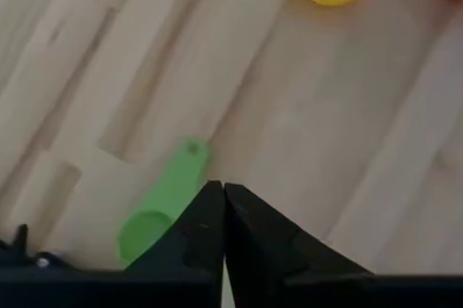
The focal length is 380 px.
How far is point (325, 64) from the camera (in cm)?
34.6
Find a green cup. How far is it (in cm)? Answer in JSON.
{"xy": [162, 209], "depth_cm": 32.8}
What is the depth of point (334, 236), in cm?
34.4
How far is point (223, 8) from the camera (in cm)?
35.5
